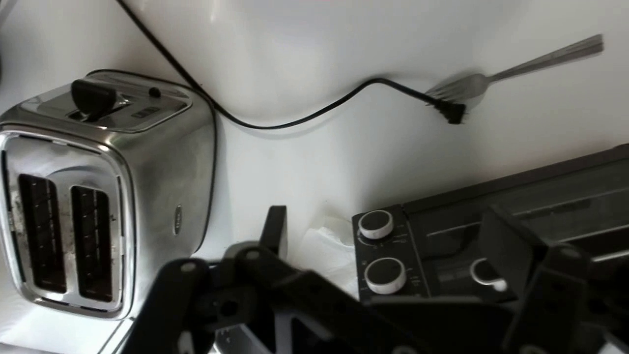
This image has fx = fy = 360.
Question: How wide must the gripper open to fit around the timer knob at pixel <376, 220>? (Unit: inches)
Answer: 1.7 inches

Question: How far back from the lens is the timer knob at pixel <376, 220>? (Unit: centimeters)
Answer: 45.7 centimeters

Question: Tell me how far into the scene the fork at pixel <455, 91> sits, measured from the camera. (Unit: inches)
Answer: 17.5 inches

